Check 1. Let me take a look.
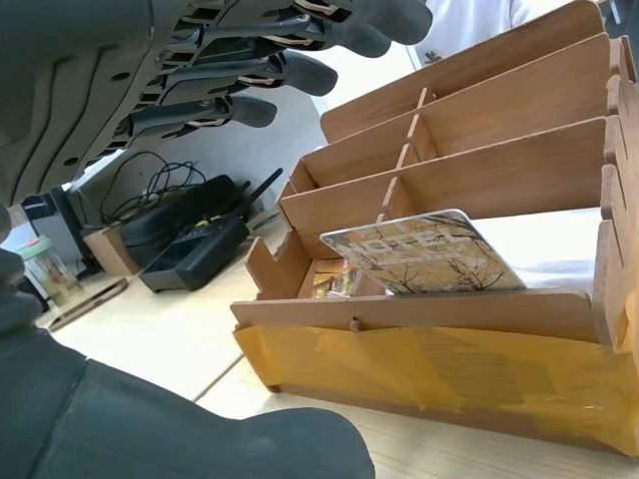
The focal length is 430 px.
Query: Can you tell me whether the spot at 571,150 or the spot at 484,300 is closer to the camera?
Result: the spot at 484,300
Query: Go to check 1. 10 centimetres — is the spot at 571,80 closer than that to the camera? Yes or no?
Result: no
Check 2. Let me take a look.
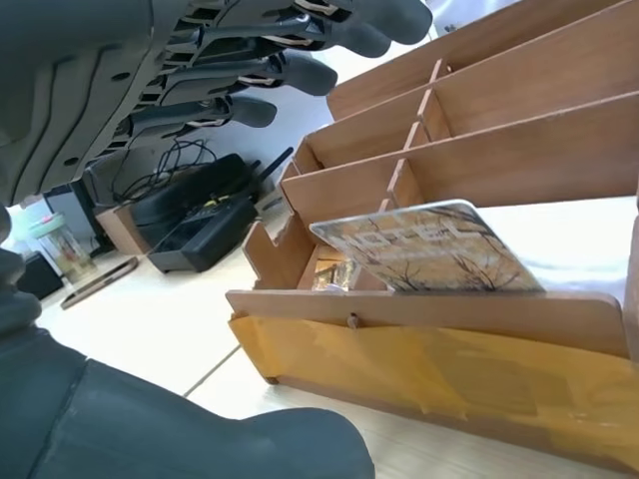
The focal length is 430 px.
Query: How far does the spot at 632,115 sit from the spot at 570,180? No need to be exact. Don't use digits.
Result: three centimetres
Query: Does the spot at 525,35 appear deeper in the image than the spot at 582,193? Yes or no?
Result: yes
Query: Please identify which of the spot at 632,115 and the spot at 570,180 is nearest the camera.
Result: the spot at 632,115
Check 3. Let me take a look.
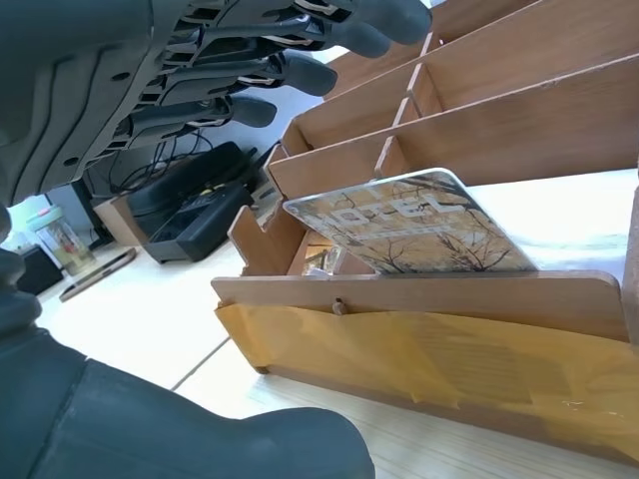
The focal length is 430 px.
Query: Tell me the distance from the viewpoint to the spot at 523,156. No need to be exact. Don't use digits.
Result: seventeen centimetres
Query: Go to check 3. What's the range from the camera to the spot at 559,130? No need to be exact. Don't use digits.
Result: sixteen centimetres
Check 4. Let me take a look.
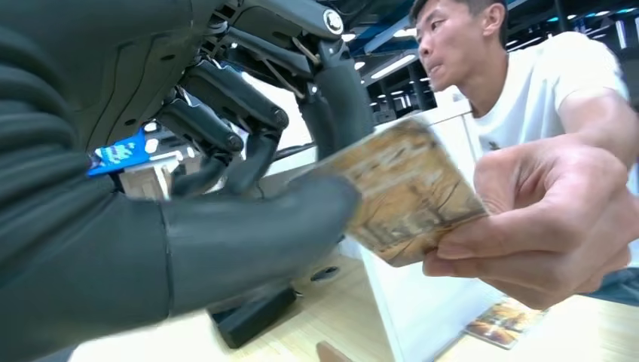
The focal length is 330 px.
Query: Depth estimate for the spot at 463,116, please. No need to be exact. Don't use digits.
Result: thirty-eight centimetres
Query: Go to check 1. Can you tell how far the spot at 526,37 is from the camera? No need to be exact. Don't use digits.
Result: twenty-three centimetres
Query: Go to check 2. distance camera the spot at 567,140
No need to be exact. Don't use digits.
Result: sixteen centimetres
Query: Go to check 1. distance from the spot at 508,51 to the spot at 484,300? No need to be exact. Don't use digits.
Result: sixteen centimetres
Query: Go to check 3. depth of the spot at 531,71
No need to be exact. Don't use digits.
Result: nineteen centimetres
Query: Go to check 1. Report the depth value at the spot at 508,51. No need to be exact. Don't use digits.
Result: twenty-four centimetres
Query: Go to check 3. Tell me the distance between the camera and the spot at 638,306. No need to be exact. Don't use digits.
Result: ten centimetres
